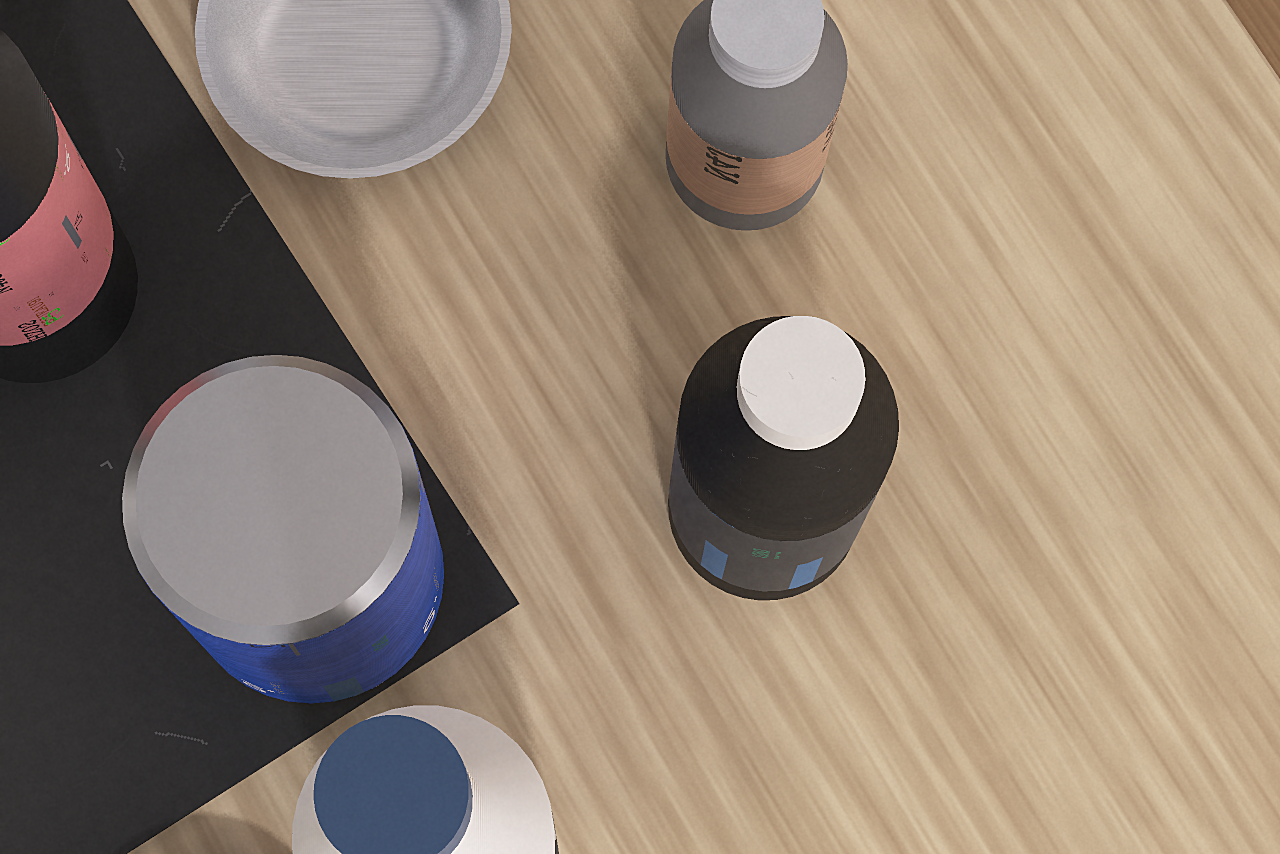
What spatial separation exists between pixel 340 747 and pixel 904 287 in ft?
1.04

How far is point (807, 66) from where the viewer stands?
675 mm

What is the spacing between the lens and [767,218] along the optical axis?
2.473 ft

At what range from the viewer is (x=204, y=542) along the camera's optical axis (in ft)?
2.04

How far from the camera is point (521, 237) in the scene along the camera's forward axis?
0.76 meters

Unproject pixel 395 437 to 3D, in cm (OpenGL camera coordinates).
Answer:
(-6.1, -0.3, -63.1)

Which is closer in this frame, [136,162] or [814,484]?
[814,484]

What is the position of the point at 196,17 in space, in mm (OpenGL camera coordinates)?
(-133, 122, -757)

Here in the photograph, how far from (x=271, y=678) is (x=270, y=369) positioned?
9.2cm

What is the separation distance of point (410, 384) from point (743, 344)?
0.486 ft

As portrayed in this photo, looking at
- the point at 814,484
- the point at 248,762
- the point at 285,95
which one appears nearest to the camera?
the point at 814,484

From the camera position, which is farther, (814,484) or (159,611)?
(159,611)

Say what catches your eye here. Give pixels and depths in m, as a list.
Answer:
- can [286,527]: 0.624 m

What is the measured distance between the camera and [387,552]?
2.044 feet

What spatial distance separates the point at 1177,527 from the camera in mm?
742

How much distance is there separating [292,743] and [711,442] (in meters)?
0.17

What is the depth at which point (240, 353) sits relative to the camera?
749mm

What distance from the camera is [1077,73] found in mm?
777
